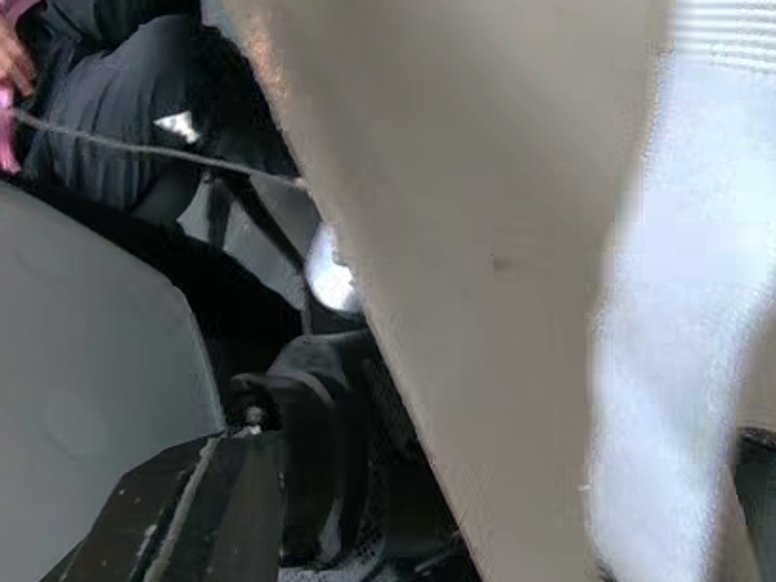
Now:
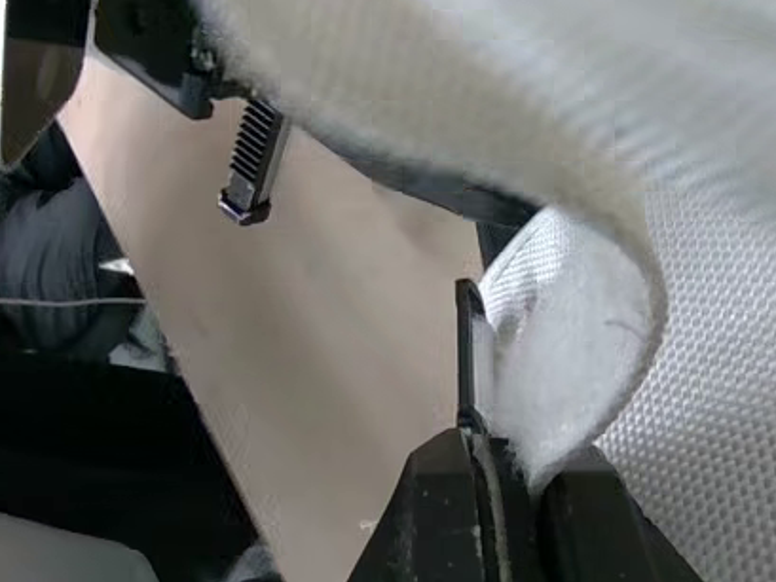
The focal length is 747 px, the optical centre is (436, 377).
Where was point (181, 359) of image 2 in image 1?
[257, 61]
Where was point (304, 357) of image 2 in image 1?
[410, 23]
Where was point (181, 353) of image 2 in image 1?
[258, 55]
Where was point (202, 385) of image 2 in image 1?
[278, 85]
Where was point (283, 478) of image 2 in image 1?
[363, 168]
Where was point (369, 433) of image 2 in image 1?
[481, 91]
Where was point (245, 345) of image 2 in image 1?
[338, 29]
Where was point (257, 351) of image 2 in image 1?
[351, 33]
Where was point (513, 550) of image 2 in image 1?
on the gripper
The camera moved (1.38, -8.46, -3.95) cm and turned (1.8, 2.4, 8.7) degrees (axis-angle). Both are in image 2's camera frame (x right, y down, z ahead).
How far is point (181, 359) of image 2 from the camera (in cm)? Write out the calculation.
Match in image 1: (257, 61)
Lens distortion: small
Corrected for the turn = (257, 61) rotated by (-1.8, -2.4, -8.7) degrees = (182, 117)
Disparity in y = 117 − 359 = -242 px
Pixels from centre = 117 − 377 = -260 px
Depth = (focal length × move down − pixels from centre × move ahead) ÷ disparity = (747 × (-8.46) − (-260) × (-3.95)) ÷ (-242) = (-6319.62 − 1027) ÷ (-242) = -7346.62 ÷ (-242) = 30.4 cm
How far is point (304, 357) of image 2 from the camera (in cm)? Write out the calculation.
Match in image 1: (410, 23)
Lens distortion: small
Corrected for the turn = (410, 23) rotated by (-1.8, -2.4, -8.7) degrees = (328, 60)
Disparity in y = 60 − 357 = -297 px
Pixels from centre = 60 − 377 = -317 px
Depth = (focal length × move down − pixels from centre × move ahead) ÷ disparity = (747 × (-8.46) − (-317) × (-3.95)) ÷ (-297) = (-6319.62 − 1252.15) ÷ (-297) = -7571.77 ÷ (-297) = 25.5 cm
